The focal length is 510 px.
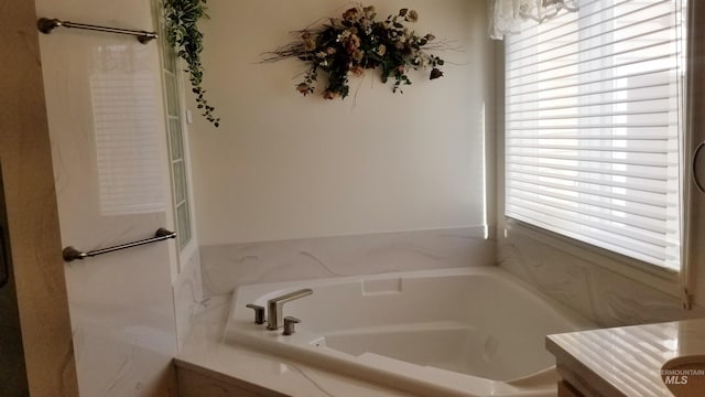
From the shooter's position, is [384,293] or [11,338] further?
[384,293]

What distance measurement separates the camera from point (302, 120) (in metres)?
2.56

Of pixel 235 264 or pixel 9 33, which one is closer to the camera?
pixel 9 33

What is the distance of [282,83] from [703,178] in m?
1.80

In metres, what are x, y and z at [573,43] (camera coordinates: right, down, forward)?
(0.88, -0.61, 2.01)

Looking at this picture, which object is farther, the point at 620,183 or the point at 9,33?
the point at 620,183

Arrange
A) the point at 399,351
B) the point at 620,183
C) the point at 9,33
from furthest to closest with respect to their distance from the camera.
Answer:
the point at 399,351 → the point at 620,183 → the point at 9,33

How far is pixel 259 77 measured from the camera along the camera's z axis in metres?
2.51

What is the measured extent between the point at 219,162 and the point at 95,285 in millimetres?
1113

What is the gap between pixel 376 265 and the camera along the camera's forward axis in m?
2.71

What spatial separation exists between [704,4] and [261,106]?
1815 mm

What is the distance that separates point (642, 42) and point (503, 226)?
124 cm

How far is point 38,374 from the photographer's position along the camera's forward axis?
1.38 metres

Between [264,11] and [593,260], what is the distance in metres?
1.85

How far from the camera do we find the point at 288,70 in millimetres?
2514

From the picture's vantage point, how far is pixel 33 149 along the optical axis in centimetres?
135

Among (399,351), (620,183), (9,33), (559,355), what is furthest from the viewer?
(399,351)

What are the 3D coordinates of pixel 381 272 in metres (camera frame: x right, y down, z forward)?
(0.16, 0.40, 2.71)

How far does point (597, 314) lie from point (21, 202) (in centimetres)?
196

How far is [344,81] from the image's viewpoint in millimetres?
2518

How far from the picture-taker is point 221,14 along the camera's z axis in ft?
8.05

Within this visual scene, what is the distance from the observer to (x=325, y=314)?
2.54 meters

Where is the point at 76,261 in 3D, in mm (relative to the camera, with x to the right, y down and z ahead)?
(-783, 180, 1439)
